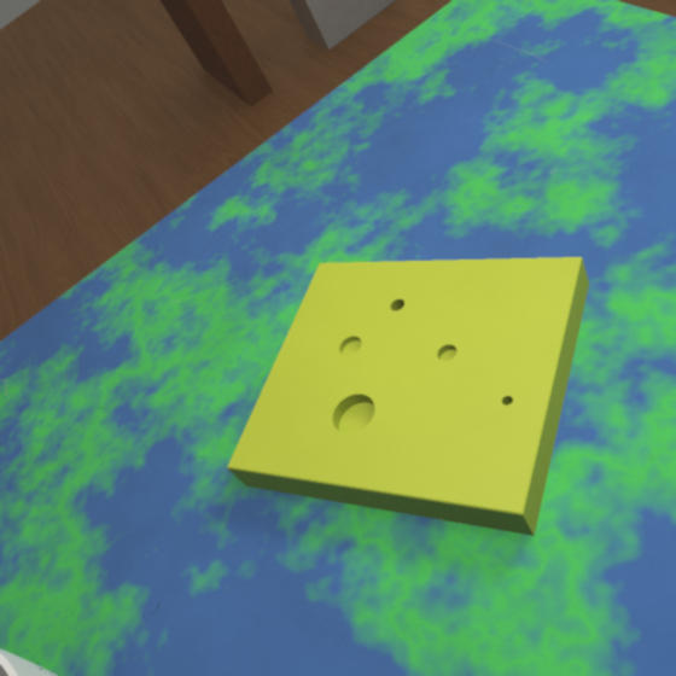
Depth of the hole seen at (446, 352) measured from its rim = 4 mm
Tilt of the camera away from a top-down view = 46 degrees
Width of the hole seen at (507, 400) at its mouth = 4 mm
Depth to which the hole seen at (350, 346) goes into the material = 3 mm
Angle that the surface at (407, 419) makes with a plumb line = 90 degrees
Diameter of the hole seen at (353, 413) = 18 mm
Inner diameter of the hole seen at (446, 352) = 8 mm
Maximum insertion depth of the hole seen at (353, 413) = 6 mm
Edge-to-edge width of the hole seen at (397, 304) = 6 mm
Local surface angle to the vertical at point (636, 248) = 90 degrees
